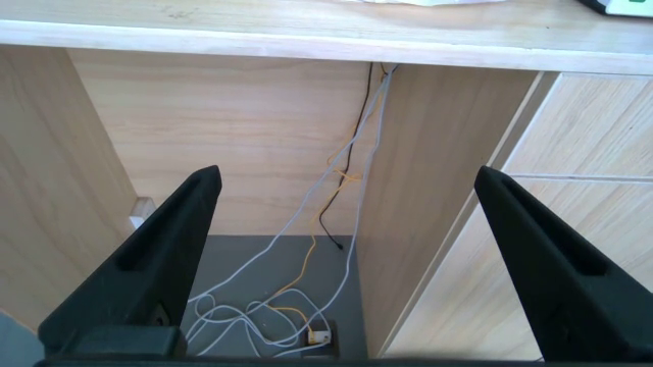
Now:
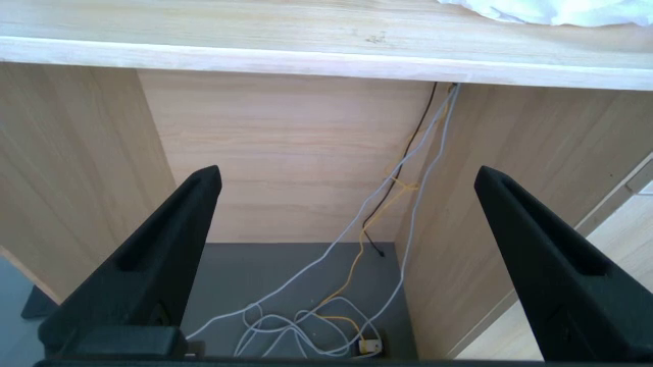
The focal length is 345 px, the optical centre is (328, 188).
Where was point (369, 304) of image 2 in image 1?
[322, 296]
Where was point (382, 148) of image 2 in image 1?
[327, 139]
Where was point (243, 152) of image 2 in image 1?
[189, 143]
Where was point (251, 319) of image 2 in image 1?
[203, 309]
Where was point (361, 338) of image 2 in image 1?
[309, 329]
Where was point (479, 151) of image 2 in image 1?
[404, 140]
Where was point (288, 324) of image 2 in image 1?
[238, 315]
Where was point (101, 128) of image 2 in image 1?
[21, 115]
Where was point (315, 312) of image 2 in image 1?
[268, 303]
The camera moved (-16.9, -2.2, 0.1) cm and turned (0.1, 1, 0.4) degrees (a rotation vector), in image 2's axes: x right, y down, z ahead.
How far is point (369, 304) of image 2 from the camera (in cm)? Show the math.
Match in image 1: (322, 296)
Lens distortion: small
Corrected for the turn = (322, 296) rotated by (-0.1, -1, -0.4) degrees = (317, 297)
Parallax in x = 317 - 369 = -52 px
Pixels from centre = 317 - 328 = -11 px
Depth = (focal length * move right - pixels from centre * move ahead) / parallax = (345 * (-16.9) - (-11) * 0.1) / (-52) = (-5830.5 - (-1.1)) / (-52) = -5829.4 / (-52) = 112.1 cm
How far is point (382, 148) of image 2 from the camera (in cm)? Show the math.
Match in image 1: (327, 139)
Lens distortion: small
Corrected for the turn = (327, 139) rotated by (-0.1, -1, -0.4) degrees = (321, 140)
Parallax in x = 321 - 382 = -61 px
Pixels from centre = 321 - 328 = -7 px
Depth = (focal length * move right - pixels from centre * move ahead) / parallax = (345 * (-16.9) - (-7) * 0.1) / (-61) = (-5830.5 - (-0.7)) / (-61) = -5829.8 / (-61) = 95.6 cm
